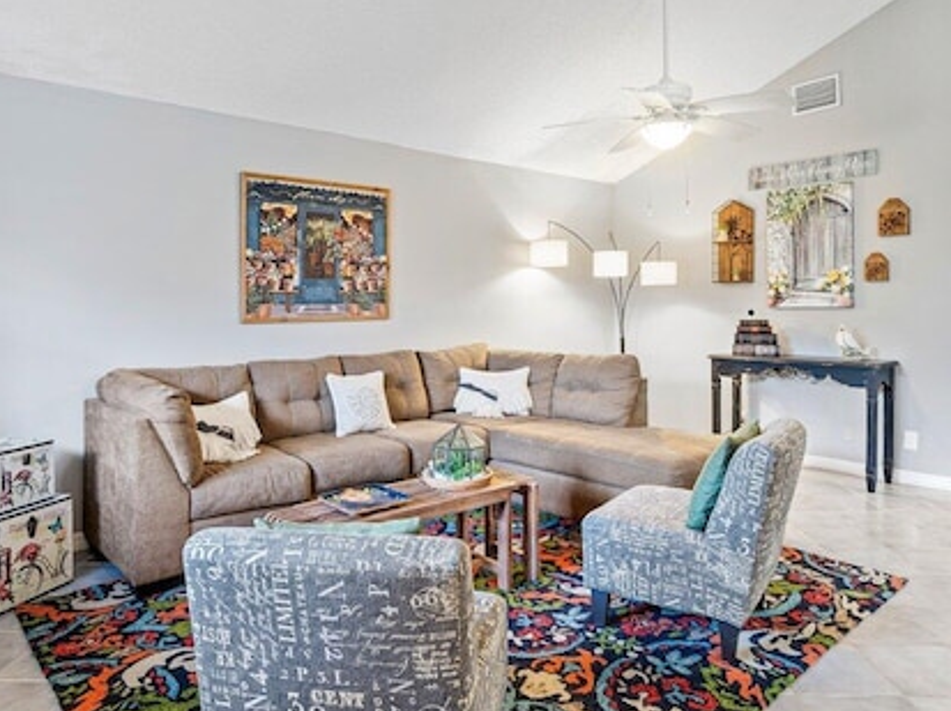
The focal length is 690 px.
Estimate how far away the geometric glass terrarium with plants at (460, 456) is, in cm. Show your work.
Endpoints: (420, 473), (491, 473)
Actual size ≈ 31.4 cm
Size in the image = 491 - 420 = 71 px
Distance = focal length · actual size / size in the image = 690 · 31.4 / 71 = 305.2 cm
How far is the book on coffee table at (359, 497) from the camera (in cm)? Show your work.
Endpoints: (329, 505), (407, 493)
Actual size ≈ 32.9 cm
Size in the image = √((407 - 329)² + (505 - 493)²) = 79 px
Distance = focal length · actual size / size in the image = 690 · 32.9 / 79 = 287.4 cm
